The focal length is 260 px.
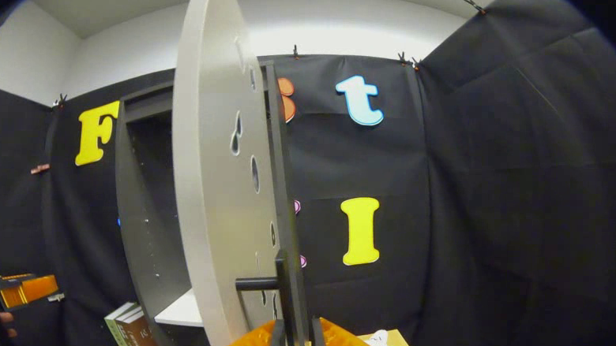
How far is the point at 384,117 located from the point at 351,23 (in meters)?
0.718

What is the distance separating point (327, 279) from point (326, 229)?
9.73 inches

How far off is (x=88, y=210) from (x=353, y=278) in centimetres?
126.6

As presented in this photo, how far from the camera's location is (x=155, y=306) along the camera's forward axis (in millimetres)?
466

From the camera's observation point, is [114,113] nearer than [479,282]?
No

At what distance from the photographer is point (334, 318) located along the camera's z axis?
0.962 meters

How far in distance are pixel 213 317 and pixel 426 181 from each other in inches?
46.11

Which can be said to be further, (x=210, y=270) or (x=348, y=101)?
(x=348, y=101)

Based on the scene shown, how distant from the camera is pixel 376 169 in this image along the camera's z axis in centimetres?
107.2

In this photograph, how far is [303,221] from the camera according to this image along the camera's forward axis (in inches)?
38.95

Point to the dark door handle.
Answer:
(287, 310)

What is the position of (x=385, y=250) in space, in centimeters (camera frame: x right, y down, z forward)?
(34.6, 37.8, 103.3)

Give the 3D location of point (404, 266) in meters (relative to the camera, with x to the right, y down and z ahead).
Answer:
(0.458, 0.478, 1.038)

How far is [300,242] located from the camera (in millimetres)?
977

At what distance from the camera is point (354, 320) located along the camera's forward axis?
0.975 meters

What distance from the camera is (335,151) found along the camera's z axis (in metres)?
1.049

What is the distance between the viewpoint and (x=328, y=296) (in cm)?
97.0
